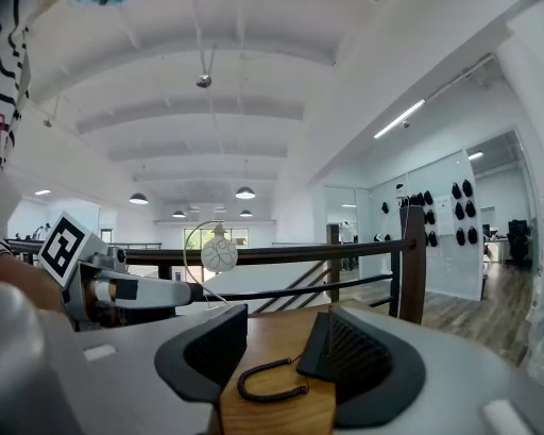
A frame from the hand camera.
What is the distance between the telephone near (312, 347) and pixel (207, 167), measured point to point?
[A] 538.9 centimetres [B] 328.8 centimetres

A

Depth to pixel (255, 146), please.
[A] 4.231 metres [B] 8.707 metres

A

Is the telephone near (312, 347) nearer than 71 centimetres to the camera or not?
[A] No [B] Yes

B

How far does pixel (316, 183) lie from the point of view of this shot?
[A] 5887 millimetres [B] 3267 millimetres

B

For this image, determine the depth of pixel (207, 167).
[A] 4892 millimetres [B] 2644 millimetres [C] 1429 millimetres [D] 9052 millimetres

A

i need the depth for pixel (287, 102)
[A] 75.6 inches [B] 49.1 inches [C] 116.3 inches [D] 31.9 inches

C

